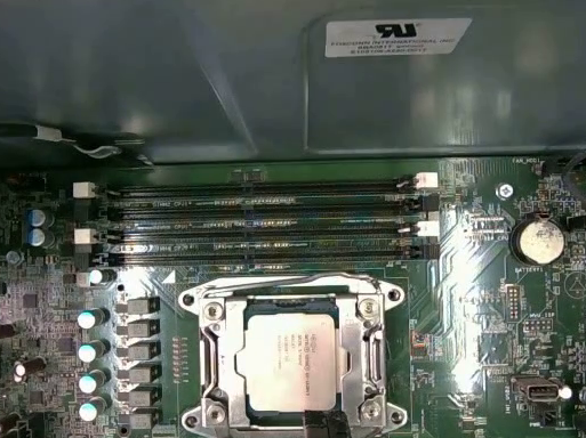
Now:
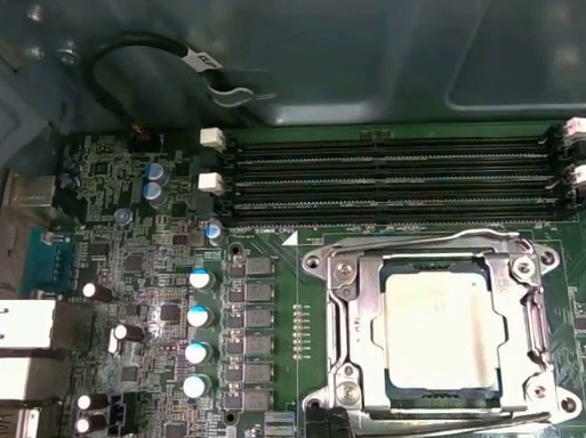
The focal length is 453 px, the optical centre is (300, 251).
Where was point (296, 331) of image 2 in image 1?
[175, 360]
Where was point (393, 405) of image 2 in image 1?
[252, 422]
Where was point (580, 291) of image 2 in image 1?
[419, 323]
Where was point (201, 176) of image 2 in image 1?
[76, 231]
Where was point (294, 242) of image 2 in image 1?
[172, 280]
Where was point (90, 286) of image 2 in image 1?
out of view
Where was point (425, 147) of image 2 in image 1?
[291, 190]
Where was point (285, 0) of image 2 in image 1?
[112, 106]
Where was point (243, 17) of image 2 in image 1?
[79, 113]
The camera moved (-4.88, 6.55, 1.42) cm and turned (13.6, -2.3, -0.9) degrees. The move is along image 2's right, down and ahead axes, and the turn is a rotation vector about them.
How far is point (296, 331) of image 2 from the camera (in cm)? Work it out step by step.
Match in image 1: (175, 360)
Lens distortion: small
With the camera's turn undone = (175, 360) rotated by (-13.6, 2.3, 0.9) degrees = (181, 479)
Disparity in y = 479 - 331 = 148 px
Pixels from centre = 479 - 251 = 228 px
Depth = (focal length × move down - pixels from centre × move ahead) / disparity = (453 × 6.55 - 228 × 1.42) / 148 = (2967.15 - 323.76) / 148 = 2643.39 / 148 = 17.9 cm
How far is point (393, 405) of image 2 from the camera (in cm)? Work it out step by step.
Match in image 1: (252, 422)
Lens distortion: small
With the camera's turn undone = (252, 422) rotated by (-13.6, 2.3, 0.9) degrees = (261, 558)
Disparity in y = 558 - 405 = 153 px
Pixels from centre = 558 - 251 = 307 px
Depth = (focal length × move down - pixels from centre × move ahead) / disparity = (453 × 6.55 - 307 × 1.42) / 153 = (2967.15 - 435.94) / 153 = 2531.21 / 153 = 16.5 cm
